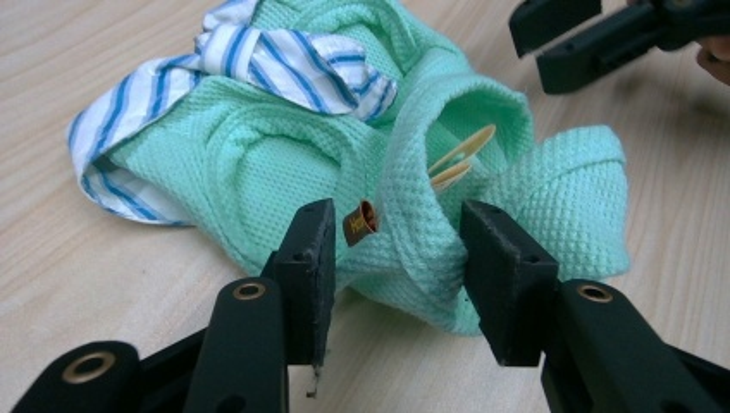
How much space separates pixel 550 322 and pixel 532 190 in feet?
0.119

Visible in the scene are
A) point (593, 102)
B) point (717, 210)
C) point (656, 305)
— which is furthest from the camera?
point (593, 102)

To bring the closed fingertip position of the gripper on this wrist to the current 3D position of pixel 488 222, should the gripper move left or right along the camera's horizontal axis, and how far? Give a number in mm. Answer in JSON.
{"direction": "right", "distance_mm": 18}

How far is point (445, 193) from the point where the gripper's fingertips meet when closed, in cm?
1.9

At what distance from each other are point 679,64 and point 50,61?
0.372 meters

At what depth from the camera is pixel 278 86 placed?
0.486ft

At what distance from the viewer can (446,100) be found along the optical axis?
0.099 m

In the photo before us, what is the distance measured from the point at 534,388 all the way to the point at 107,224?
16.7 centimetres

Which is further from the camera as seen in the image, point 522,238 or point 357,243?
point 357,243

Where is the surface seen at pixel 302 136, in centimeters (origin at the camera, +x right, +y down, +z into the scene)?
(-2.5, -2.8, 15.4)

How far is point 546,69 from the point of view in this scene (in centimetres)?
14.6

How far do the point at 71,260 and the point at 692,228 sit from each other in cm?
26.9

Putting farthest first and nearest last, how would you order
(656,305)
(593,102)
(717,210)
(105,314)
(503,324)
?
1. (593,102)
2. (717,210)
3. (656,305)
4. (105,314)
5. (503,324)

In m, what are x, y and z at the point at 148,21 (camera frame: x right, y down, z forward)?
(-0.112, -0.096, 0.193)

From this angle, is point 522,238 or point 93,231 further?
point 93,231

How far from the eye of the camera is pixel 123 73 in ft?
0.568

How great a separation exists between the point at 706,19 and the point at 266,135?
0.168 metres

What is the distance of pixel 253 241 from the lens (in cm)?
13.3

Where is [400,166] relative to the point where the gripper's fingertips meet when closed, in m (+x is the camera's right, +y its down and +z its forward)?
(-0.002, -0.016, -0.022)

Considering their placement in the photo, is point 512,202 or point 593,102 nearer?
point 512,202

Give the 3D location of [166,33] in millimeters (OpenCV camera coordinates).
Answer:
(-102, -89, 190)

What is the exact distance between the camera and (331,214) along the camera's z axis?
0.094 m

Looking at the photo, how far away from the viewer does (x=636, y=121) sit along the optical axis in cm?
21.6

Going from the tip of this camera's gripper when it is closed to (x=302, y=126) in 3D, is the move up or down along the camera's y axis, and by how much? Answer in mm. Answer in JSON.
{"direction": "up", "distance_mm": 39}

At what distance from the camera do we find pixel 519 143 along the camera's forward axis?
14.1cm

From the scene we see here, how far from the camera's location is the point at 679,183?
19.6 cm

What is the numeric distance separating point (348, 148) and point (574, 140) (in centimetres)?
7.7
